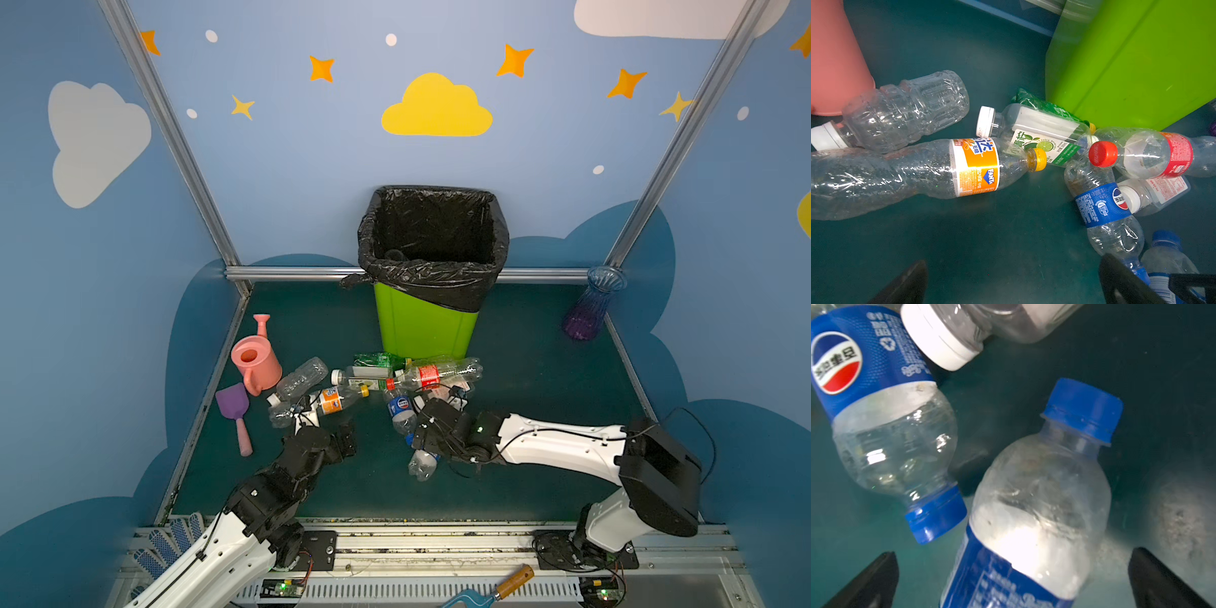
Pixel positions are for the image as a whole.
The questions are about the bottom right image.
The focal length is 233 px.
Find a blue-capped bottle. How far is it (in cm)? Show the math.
Pixel: (1032, 526)
Opposite edges: (971, 508), (1096, 553)
Span in pixels = √((1096 - 971)² + (553 - 508)²) = 133 px
Real span ≈ 5.0 cm
Depth = focal length · real span / span in pixels = 233 · 5.0 / 133 = 8.8 cm
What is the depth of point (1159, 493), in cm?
11.7
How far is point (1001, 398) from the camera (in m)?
0.142
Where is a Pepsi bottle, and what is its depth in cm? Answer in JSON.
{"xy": [871, 389], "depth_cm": 10.8}
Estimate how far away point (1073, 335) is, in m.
0.126
